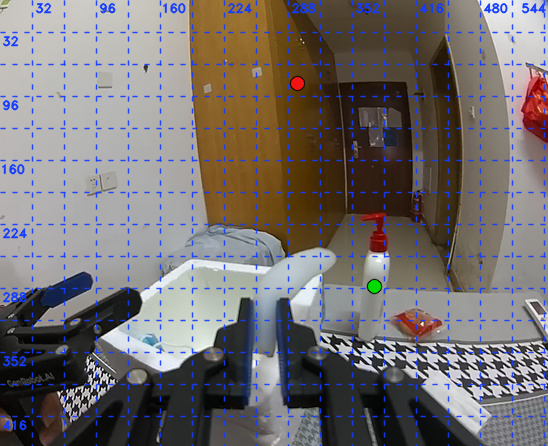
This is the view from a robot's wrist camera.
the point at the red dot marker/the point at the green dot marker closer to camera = The point at the green dot marker.
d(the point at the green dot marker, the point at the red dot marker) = 1.72m.
